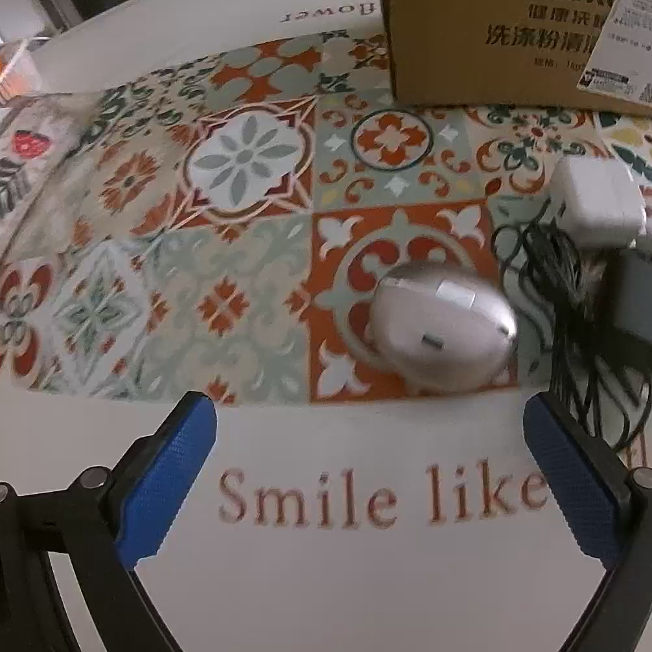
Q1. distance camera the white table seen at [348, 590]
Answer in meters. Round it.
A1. The white table seen at [348, 590] sits about 0.14 m away.

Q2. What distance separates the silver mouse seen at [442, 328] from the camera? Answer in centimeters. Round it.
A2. Estimated at 15 cm.

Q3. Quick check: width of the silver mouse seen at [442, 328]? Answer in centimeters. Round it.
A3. I'd put it at 6 cm.

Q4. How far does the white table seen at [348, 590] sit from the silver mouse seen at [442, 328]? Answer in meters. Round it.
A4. roughly 0.12 m

